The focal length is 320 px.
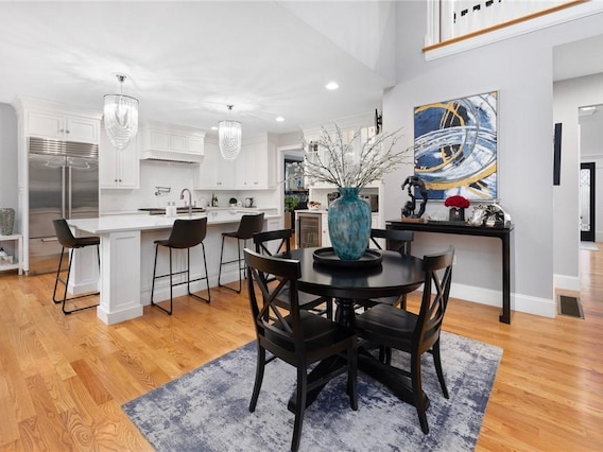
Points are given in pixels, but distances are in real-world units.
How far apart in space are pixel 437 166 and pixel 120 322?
357cm

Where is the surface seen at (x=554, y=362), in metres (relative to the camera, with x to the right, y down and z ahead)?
(1.72, 0.93, 2.24)

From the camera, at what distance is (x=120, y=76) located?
354 cm

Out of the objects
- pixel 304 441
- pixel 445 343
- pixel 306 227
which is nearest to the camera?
pixel 304 441

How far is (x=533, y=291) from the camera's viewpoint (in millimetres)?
3176

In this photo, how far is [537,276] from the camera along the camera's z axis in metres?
3.15

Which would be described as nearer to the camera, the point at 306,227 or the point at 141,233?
the point at 141,233

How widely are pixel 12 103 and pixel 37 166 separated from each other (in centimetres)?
107

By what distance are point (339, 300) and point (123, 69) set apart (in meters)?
3.27

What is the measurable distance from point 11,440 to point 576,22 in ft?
16.1

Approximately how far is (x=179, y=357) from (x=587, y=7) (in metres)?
4.39

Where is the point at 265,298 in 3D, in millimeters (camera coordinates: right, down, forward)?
(-175, 354, 1567)

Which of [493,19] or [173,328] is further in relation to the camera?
[493,19]

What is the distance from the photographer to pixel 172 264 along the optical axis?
138 inches

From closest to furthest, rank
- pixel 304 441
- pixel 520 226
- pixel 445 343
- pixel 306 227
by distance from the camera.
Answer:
pixel 304 441 < pixel 445 343 < pixel 520 226 < pixel 306 227

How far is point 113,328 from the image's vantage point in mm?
2756

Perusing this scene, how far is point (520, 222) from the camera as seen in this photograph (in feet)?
10.5

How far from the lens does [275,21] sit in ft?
8.43

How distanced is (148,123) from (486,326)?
5812mm

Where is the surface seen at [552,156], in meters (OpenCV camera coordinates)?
(2.31, -0.64, 3.04)

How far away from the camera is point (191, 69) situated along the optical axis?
343 centimetres

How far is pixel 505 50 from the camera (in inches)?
127
